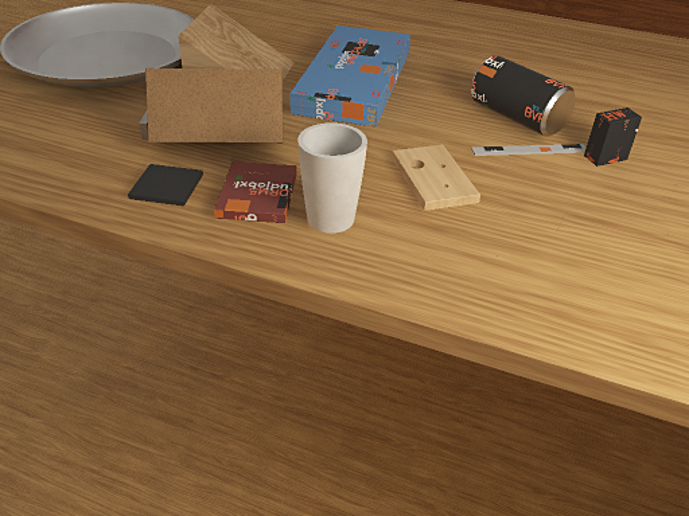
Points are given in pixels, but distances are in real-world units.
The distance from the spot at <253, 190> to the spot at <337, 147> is 10.6 centimetres.
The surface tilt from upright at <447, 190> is 89 degrees.
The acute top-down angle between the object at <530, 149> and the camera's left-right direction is 6 degrees.
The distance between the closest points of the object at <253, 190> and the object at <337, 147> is 2.0 centimetres.
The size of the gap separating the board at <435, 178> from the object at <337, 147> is 7.6 centimetres.
